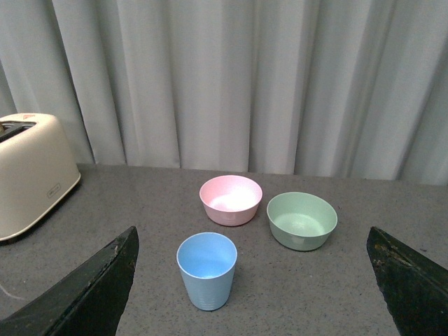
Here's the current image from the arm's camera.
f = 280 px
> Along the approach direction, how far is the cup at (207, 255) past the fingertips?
21 centimetres.
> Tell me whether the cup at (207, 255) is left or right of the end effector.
Left for the cup at (207, 255).
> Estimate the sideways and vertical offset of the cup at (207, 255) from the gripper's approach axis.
Shift 3 centimetres left and 24 centimetres down.
